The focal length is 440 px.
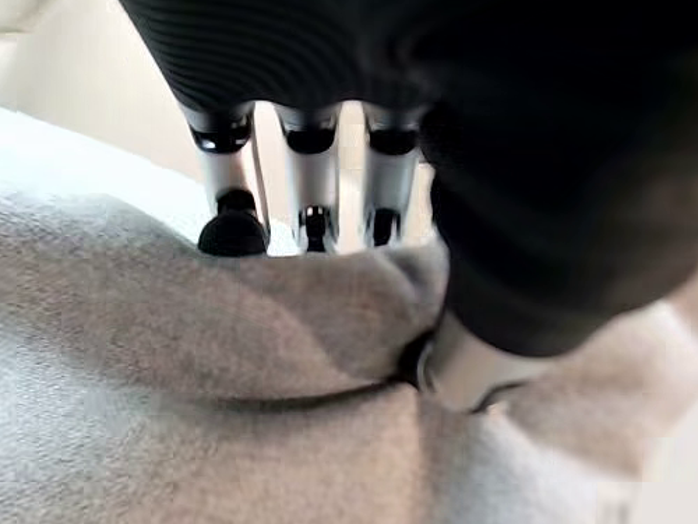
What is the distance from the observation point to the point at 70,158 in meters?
0.125

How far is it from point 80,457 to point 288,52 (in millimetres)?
87

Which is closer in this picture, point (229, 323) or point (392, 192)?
point (229, 323)

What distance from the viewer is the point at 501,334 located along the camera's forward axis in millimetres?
71

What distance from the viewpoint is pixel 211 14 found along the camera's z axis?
72 mm

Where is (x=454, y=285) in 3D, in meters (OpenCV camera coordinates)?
(0.018, 0.004, 0.074)

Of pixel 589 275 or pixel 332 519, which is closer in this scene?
pixel 589 275

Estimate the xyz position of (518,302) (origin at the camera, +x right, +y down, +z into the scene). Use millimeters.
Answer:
(26, 6, 65)

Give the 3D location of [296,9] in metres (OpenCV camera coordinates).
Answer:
(-0.007, -0.036, 0.068)

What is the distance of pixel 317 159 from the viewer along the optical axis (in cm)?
14.2

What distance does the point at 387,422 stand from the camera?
0.098 m

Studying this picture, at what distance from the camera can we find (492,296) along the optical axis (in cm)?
6.8

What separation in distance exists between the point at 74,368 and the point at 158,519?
3.6cm

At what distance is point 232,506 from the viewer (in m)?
0.088

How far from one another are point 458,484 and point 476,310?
4.8 centimetres

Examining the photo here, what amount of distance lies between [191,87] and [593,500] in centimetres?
13.2

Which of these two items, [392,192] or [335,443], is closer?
[335,443]

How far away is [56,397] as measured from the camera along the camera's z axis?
94mm

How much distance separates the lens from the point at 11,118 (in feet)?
0.445

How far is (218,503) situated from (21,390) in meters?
0.047

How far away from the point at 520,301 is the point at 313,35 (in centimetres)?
5.2

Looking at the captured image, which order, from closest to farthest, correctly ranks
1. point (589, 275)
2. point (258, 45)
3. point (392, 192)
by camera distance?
point (589, 275)
point (258, 45)
point (392, 192)

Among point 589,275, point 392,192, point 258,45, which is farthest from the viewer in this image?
point 392,192
